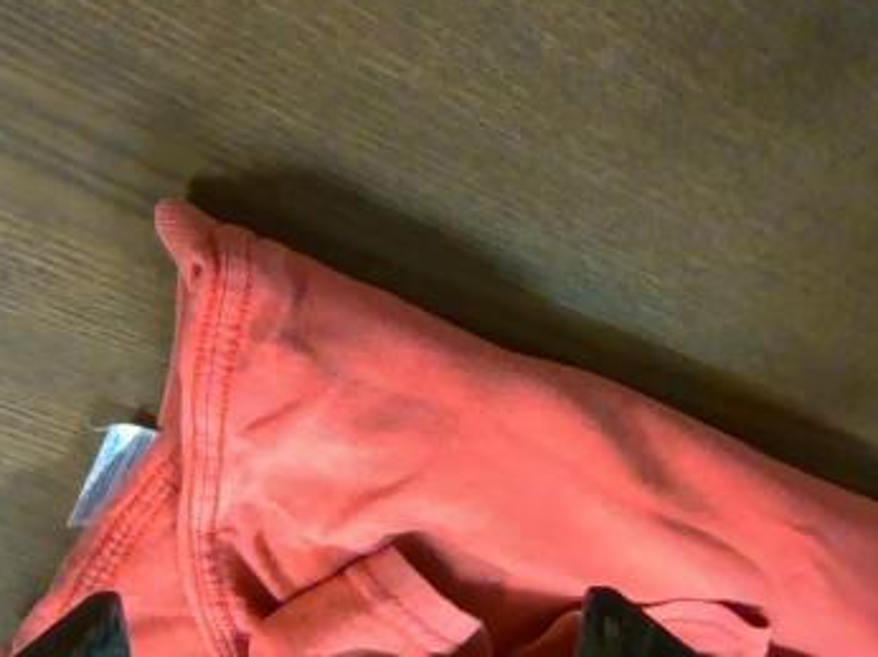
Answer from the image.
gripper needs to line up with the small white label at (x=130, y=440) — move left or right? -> left
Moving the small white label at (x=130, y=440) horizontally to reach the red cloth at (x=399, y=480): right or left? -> right
